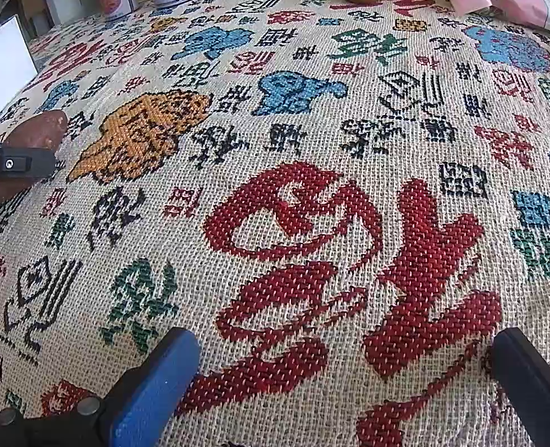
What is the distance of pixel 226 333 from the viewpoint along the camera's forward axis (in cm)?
11.7

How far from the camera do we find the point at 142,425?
0.07 m

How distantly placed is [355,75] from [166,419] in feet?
0.69

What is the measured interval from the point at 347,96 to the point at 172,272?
14.0 centimetres

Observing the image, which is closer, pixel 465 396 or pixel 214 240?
pixel 465 396

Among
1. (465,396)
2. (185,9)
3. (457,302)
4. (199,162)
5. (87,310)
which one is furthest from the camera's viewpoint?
(185,9)

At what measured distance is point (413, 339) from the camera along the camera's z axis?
103mm

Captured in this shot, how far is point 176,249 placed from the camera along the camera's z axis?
0.14m

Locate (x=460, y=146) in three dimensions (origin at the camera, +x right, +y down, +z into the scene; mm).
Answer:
(91, -40, 150)

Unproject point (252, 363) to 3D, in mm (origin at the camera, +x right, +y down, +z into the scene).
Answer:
(-9, 46, 109)

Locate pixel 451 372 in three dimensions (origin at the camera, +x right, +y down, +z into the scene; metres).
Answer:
(0.055, 0.049, 0.093)

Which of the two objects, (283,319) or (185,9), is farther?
(185,9)

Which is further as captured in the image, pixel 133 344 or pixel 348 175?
pixel 348 175

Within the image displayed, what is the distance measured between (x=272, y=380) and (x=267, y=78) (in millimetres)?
187

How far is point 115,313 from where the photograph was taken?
5.07 inches

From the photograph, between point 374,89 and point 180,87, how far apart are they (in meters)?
0.14

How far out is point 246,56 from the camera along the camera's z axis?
0.25 metres

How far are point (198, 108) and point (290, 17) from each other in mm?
167

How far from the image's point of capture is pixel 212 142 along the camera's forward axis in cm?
18.0

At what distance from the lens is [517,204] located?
0.421 feet

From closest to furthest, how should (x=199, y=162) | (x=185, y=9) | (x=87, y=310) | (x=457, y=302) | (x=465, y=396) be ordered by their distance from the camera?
(x=465, y=396) < (x=457, y=302) < (x=87, y=310) < (x=199, y=162) < (x=185, y=9)

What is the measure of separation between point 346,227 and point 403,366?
2.33 inches

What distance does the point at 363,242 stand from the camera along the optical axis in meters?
0.13
